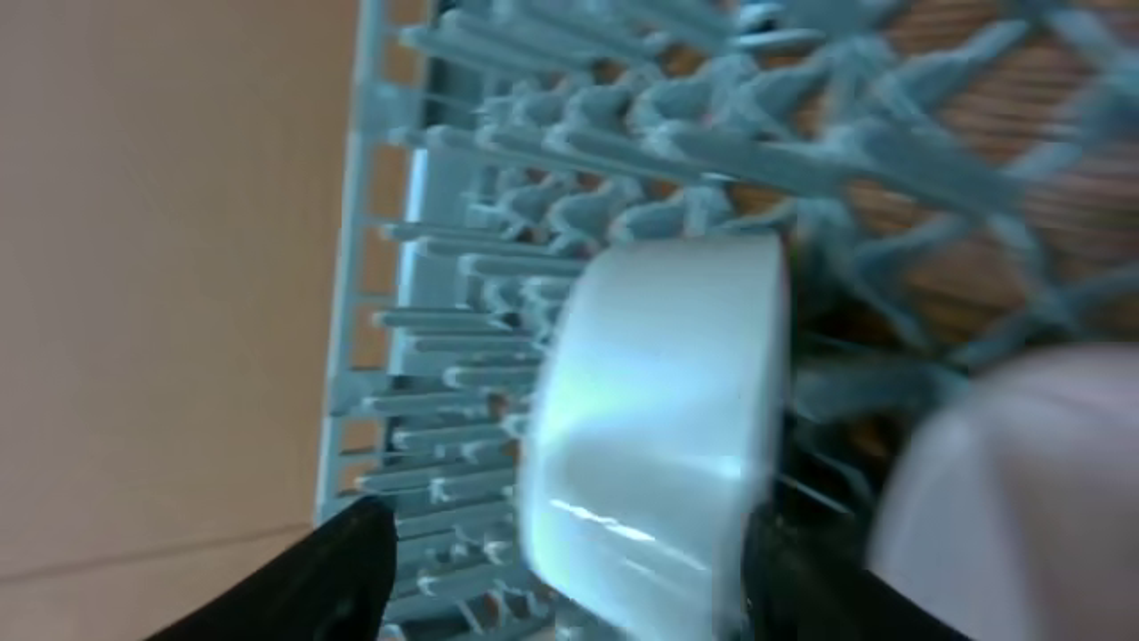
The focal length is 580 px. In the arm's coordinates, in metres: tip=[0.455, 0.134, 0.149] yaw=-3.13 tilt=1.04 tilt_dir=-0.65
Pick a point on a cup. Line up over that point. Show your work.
Cup: pixel (650, 428)
Going straight down, the gripper lands at: (691, 504)
Gap right in the picture: about -0.009 m
Gap up in the picture: about 0.015 m
Picture right, in the arm's axes = (cos(yaw), sin(yaw)) = (cos(-3.13), sin(-3.13)) = (-1.000, -0.012)
Picture up, in the arm's axes = (-sin(yaw), cos(yaw)) = (0.012, -1.000)
Move = gap right * picture right + gap up * picture up = -0.009 * (-1.000, -0.012) + 0.015 * (0.012, -1.000) = (0.009, -0.015) m
New position = tip + move = (0.455, 0.134) + (0.009, -0.015) = (0.464, 0.119) m
Distance to move = sqrt(0.009^2 + (-0.015)^2) = 0.017 m
Already lined up (within 0.02 m)? 0.017 < 0.02, so yes
